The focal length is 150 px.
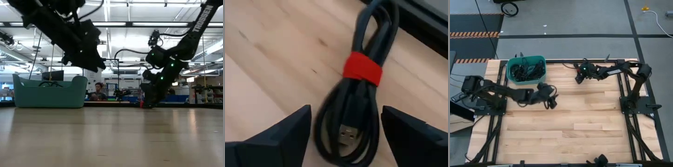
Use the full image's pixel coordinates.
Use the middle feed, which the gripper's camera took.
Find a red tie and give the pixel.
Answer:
[362, 68]

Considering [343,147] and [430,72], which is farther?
[430,72]

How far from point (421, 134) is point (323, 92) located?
0.251ft

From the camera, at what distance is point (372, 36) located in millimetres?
129

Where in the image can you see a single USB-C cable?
(360, 88)

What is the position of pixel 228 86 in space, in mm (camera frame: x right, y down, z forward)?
(-90, 3, 124)

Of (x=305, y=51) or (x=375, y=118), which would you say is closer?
(x=375, y=118)

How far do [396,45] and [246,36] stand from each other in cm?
14.1

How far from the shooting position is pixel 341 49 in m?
0.138

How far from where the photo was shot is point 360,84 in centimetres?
10.4

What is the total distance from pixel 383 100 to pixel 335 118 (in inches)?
1.82

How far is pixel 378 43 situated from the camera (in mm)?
117

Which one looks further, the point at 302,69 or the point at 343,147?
the point at 302,69

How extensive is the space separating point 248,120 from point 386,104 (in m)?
0.109

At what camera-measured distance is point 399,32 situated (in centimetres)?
14.6

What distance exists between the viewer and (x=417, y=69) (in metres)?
0.133

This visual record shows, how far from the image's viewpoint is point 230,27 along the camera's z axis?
14.5 centimetres

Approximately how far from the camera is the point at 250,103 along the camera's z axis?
0.392 ft

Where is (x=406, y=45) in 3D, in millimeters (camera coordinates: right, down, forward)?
(65, -36, 141)
